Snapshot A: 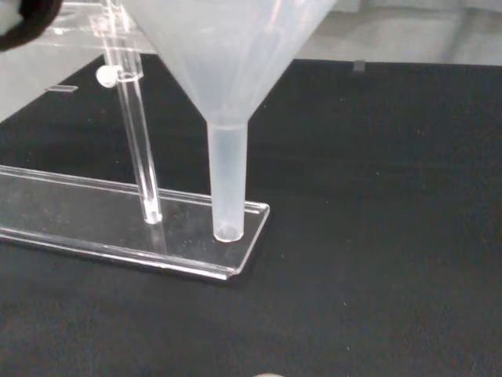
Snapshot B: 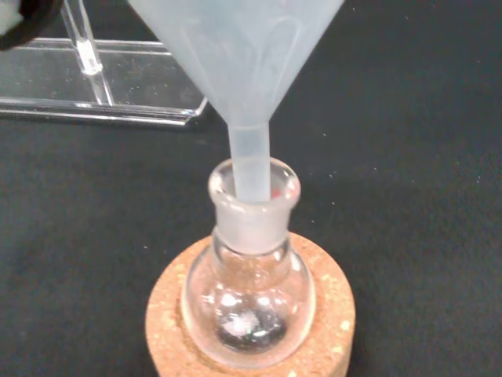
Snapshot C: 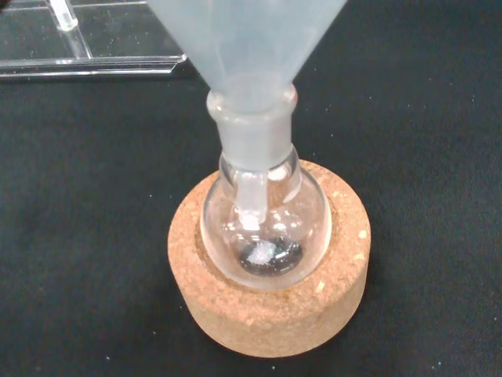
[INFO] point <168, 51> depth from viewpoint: 31.7 cm
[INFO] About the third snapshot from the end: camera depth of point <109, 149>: 55.4 cm
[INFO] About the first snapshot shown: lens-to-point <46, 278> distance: 38.1 cm
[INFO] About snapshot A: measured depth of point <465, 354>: 31.1 cm
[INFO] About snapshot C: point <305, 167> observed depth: 19.1 cm
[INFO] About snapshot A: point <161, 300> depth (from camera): 35.7 cm
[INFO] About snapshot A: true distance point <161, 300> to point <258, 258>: 8.4 cm
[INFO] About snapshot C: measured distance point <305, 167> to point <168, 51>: 16.9 cm
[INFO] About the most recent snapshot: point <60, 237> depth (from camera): 23.0 cm
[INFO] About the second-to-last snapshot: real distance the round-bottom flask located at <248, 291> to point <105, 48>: 30.4 cm
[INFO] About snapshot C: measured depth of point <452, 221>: 21.3 cm
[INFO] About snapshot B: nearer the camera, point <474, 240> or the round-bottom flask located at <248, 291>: the round-bottom flask located at <248, 291>
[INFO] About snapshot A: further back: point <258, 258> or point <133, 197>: point <133, 197>
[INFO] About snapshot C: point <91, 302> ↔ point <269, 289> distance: 8.8 cm
